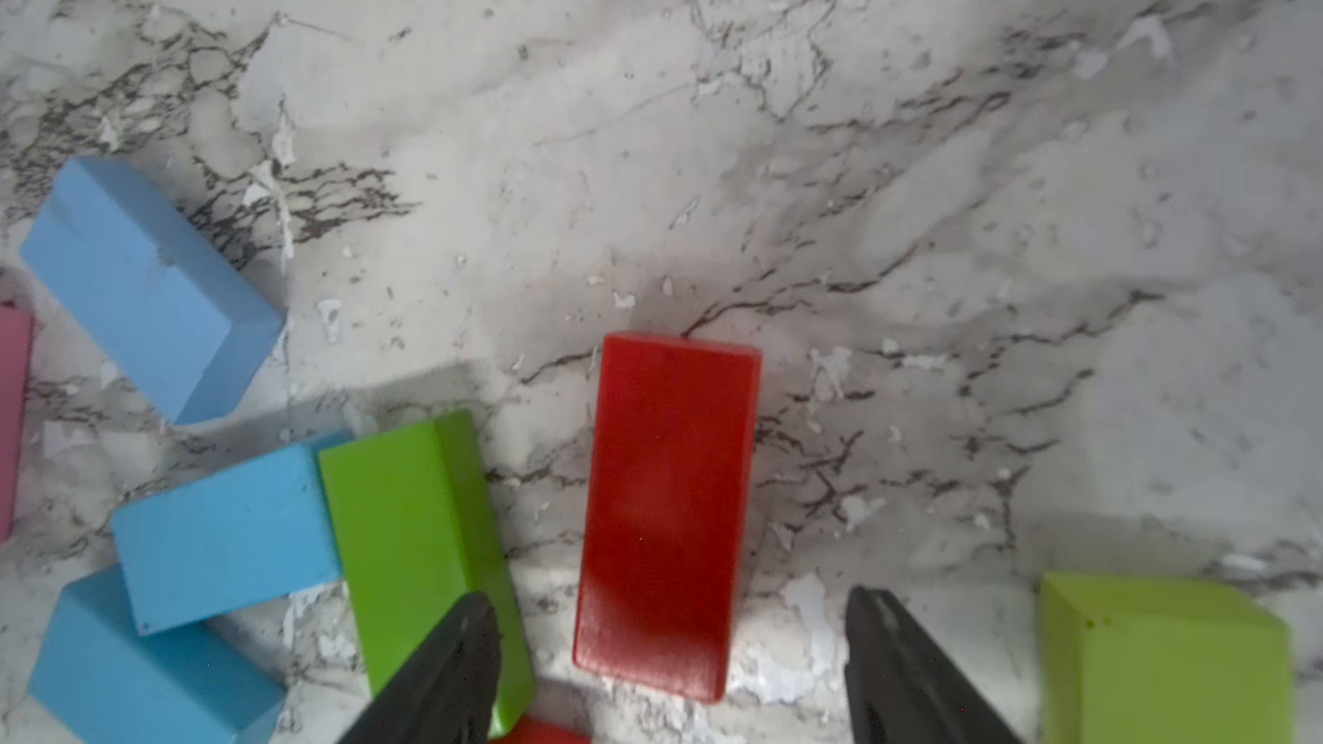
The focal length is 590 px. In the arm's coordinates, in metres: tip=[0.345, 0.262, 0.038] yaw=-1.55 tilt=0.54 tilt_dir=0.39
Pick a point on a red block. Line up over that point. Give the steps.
Red block: at (668, 502)
Where the gripper would land: (678, 593)
Gap right in the image ≈ -0.002 m
Gap up in the image ≈ 0.015 m
Image right, in the arm's axes = (cos(yaw), sin(yaw)) = (cos(-1.55), sin(-1.55)) = (0.021, -1.000)
Image up, in the arm's axes = (-sin(yaw), cos(yaw)) = (1.000, 0.021)
Move = gap right × image right + gap up × image up = -0.002 × (0.021, -1.000) + 0.015 × (1.000, 0.021) = (0.015, 0.002) m
New position = tip + move = (0.345, 0.262) + (0.015, 0.002) = (0.360, 0.264) m
Length of the move = √(0.015² + 0.002²) = 0.015 m
Lined up to begin with (within 0.02 m)? 0.015 < 0.02, so yes
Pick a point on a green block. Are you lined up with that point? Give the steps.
Green block: at (405, 530)
Where the gripper would land: (678, 593)
Gap right in the image ≈ -0.057 m
Gap up in the image ≈ 0.006 m
Image right, in the arm's axes = (cos(yaw), sin(yaw)) = (cos(-1.55), sin(-1.55)) = (0.021, -1.000)
Image up, in the arm's axes = (-sin(yaw), cos(yaw)) = (1.000, 0.021)
Move = gap right × image right + gap up × image up = -0.057 × (0.021, -1.000) + 0.006 × (1.000, 0.021) = (0.005, 0.057) m
New position = tip + move = (0.345, 0.262) + (0.005, 0.057) = (0.350, 0.319) m
Length of the move = √(0.005² + 0.057²) = 0.057 m
Lined up (within 0.02 m)? 0.057 ≥ 0.02, so no
